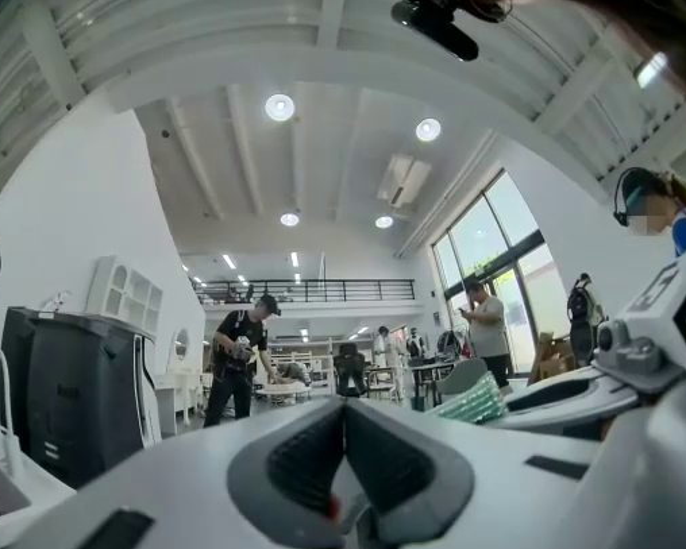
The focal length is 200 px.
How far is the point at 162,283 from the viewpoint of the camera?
2.334 meters

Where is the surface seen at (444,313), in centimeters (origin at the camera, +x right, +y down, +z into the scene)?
(290.9, 107.0, 532.6)

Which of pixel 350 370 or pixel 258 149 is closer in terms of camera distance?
pixel 350 370

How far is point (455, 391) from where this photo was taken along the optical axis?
4.230 feet

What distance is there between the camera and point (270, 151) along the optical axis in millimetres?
4891

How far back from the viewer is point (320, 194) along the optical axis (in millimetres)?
6156

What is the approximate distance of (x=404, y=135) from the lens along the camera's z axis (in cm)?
428.6

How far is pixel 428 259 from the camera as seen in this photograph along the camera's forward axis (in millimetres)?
6051

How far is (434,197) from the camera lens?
17.090ft

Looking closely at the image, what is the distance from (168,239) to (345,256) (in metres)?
4.993

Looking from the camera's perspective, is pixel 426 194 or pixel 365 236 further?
pixel 365 236

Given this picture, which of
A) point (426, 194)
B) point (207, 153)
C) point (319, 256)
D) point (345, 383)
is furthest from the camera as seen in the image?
point (319, 256)

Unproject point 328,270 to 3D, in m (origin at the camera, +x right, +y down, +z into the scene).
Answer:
(-0.456, -0.134, 6.502)

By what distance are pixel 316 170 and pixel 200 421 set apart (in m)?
6.169

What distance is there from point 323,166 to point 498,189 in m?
4.374

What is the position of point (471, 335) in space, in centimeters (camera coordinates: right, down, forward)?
(140.3, 63.0, 190.9)

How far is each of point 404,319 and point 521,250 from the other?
13.835ft

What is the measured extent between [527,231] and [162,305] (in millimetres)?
6291

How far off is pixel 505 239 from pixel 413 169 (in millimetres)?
2613

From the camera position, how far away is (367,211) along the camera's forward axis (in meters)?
6.559

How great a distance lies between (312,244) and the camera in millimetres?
6695

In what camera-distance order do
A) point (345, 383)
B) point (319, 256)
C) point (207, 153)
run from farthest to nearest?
1. point (319, 256)
2. point (207, 153)
3. point (345, 383)

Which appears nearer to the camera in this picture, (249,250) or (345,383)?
(345,383)
